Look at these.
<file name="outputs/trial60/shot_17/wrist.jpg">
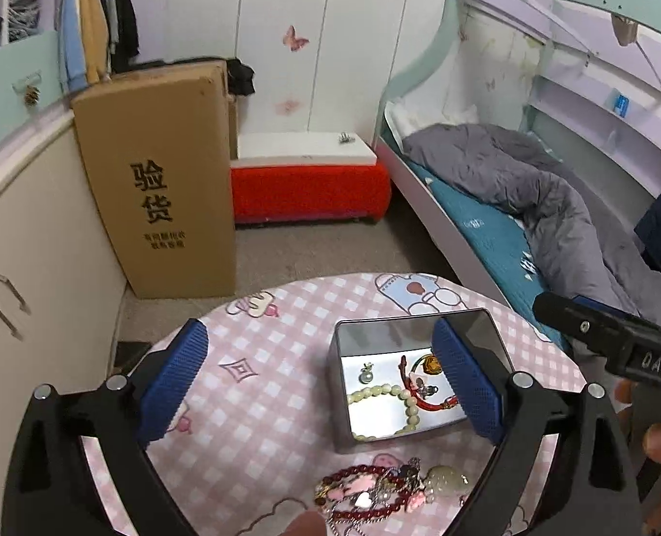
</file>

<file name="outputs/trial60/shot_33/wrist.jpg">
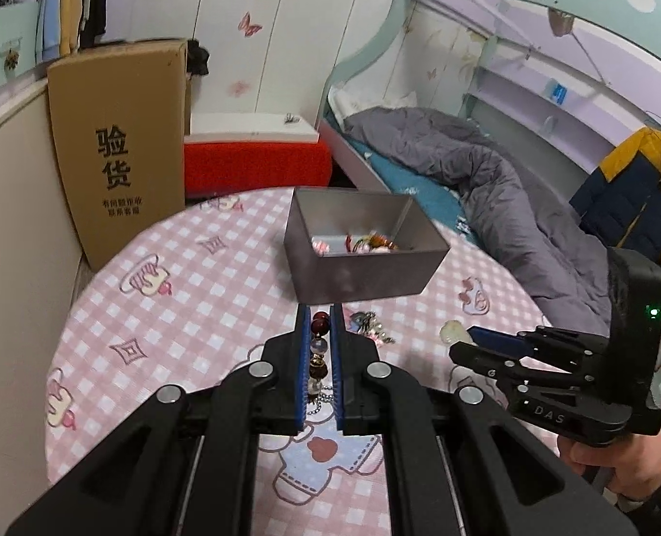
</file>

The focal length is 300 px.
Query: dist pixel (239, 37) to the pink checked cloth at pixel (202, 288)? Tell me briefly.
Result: Around 1443 millimetres, point to point.
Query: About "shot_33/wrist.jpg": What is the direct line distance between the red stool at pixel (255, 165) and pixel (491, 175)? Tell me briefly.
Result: Looks like 1040 millimetres.
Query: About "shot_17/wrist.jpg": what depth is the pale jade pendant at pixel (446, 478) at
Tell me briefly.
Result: That's 193 millimetres.
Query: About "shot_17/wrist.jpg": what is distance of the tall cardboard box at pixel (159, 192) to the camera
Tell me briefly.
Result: The tall cardboard box at pixel (159, 192) sits about 754 millimetres away.
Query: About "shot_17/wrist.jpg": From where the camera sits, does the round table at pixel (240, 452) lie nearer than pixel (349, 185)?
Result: Yes
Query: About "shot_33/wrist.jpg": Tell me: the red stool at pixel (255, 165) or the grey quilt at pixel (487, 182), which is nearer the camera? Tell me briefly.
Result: The grey quilt, I think.
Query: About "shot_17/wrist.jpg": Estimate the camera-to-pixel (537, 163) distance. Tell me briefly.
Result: Looks like 1161 millimetres.
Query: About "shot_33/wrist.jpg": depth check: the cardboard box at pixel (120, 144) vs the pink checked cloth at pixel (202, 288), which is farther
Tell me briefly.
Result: The cardboard box is further away.
